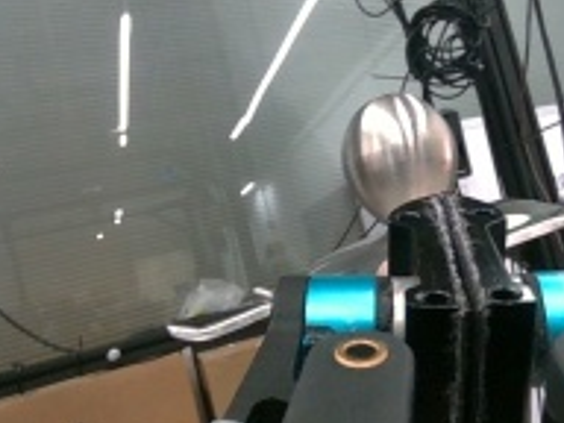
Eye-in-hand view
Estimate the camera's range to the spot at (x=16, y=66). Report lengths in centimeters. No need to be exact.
278 centimeters
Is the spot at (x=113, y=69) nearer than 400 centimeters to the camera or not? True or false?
True
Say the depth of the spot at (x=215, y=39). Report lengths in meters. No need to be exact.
2.98 meters
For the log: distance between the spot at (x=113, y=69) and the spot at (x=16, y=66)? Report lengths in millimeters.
367 millimeters
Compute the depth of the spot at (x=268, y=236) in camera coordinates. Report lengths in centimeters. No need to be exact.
289 centimeters
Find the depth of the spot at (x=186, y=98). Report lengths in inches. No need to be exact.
115 inches
